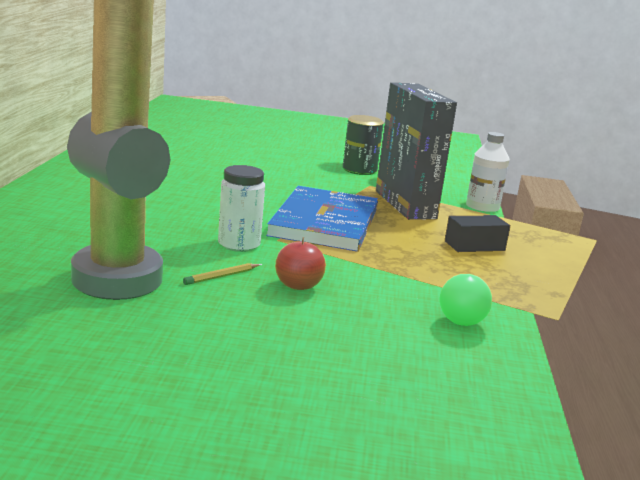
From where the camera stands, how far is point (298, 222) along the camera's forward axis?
124.5cm

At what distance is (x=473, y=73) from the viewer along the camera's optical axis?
14.528 ft

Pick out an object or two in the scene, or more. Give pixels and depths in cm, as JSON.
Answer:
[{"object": "book", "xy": [324, 218], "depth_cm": 127.5}, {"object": "bottle", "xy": [488, 175], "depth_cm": 144.2}]

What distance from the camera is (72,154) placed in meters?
0.963

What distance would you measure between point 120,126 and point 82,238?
0.947ft

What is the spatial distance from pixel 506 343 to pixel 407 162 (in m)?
0.480

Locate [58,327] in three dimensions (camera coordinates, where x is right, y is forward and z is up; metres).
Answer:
(-0.301, 0.902, -0.101)

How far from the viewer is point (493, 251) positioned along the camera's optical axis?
127.3cm

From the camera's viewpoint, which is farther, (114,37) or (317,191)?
(317,191)

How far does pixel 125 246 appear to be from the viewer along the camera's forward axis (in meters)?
0.979

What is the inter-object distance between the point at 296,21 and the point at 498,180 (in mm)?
3468

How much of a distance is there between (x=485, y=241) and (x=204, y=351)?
0.560 meters

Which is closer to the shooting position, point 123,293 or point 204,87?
point 123,293

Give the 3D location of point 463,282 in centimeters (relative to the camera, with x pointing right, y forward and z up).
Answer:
(18.1, 98.5, -5.4)

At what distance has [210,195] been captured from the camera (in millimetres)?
1390

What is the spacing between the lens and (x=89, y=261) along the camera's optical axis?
995 mm

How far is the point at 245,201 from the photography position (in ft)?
3.709

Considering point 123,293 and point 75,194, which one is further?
point 75,194
